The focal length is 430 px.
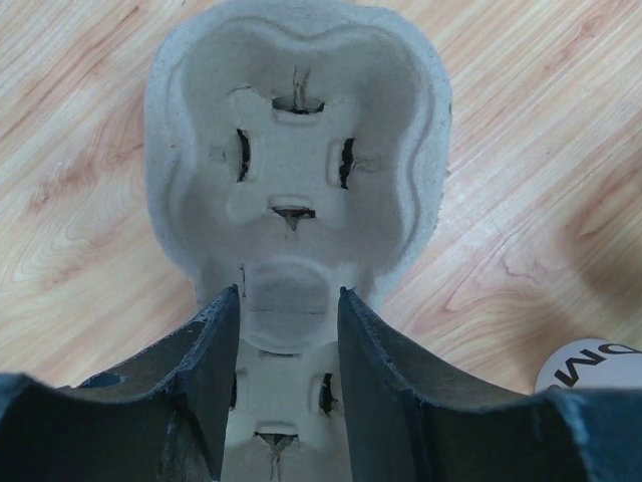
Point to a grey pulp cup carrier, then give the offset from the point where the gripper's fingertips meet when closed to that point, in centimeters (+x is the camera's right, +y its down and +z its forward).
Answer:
(291, 151), offset (-0.1, -5.5, 2.5)

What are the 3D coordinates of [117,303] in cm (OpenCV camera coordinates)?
(-11.5, 3.5, 23.7)

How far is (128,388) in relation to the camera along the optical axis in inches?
2.59

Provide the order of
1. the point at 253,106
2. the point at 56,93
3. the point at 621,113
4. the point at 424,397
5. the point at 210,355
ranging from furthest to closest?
the point at 621,113 > the point at 56,93 > the point at 253,106 > the point at 210,355 > the point at 424,397

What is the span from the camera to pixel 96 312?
23.7cm

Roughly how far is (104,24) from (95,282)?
0.452 ft

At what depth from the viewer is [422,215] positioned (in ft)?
0.476

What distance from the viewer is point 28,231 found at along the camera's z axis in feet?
0.749

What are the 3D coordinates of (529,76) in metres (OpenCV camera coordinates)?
(0.111, -0.087, 0.238)

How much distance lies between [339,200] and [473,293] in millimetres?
120

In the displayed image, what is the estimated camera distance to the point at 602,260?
25.4cm

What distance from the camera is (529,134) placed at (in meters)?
0.242

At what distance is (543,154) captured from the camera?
0.244 meters

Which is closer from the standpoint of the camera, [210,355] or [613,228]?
[210,355]

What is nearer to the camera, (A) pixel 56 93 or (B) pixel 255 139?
(B) pixel 255 139

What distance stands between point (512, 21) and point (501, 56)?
1.8 centimetres

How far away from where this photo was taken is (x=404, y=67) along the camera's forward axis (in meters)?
0.143

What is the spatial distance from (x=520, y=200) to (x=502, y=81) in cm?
6.4
